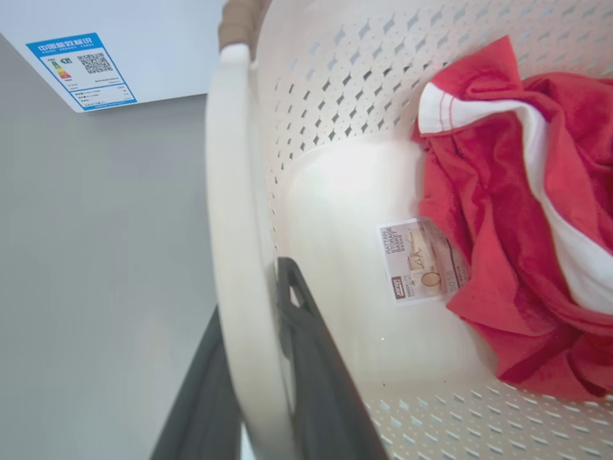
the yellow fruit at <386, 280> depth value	not found
the spot at pixel <499, 227>–the spot at pixel <582, 73> distance	11.2cm
the spot at pixel <327, 305> ↔ the spot at pixel <567, 73> distance	21.1cm
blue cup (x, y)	not visible
paper label pixel	<419, 262>
